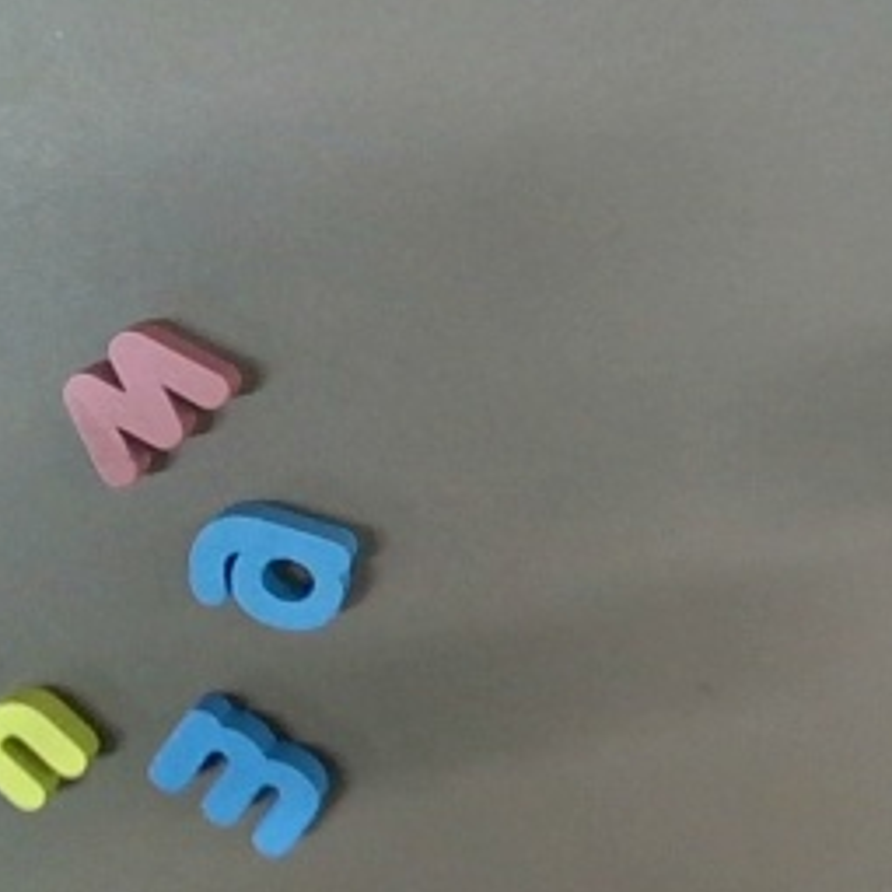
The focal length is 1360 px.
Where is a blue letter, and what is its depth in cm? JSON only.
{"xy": [222, 729], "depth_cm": 29.7}
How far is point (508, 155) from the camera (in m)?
0.261
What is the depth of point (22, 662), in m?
0.303
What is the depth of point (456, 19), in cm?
25.4
